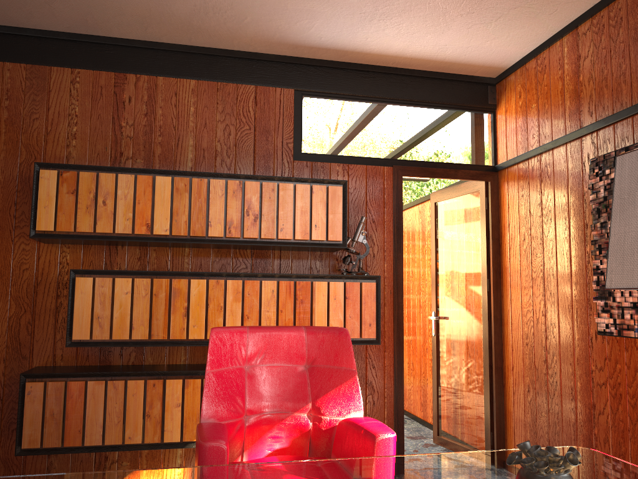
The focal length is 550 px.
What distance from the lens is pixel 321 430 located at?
2.11 meters

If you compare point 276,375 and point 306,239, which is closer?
point 276,375

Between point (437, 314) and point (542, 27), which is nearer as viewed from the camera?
point (542, 27)

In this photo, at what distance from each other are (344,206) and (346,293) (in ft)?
1.62

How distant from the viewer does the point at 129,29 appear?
314cm

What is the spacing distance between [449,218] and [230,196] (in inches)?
72.9

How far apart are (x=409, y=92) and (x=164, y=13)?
1591mm

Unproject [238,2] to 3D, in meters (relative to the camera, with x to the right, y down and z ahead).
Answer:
(-0.41, -1.22, 2.84)

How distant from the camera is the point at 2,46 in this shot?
123 inches

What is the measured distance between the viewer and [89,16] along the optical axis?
9.84ft

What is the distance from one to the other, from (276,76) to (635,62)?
196 centimetres

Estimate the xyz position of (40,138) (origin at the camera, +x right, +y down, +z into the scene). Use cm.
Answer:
(-157, -57, 311)

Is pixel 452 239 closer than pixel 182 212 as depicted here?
No

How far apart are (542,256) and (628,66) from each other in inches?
43.7

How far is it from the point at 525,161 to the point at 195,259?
2089mm

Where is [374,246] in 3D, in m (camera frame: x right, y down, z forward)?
(0.35, 0.04, 3.48)

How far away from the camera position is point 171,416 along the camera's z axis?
281 cm

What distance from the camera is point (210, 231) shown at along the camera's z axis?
2.95 metres

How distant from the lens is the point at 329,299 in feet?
10.1

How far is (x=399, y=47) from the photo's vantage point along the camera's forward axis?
10.9ft

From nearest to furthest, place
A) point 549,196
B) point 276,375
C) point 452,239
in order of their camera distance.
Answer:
point 276,375 < point 549,196 < point 452,239

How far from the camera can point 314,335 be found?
224cm

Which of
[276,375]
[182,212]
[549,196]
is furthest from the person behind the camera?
[549,196]
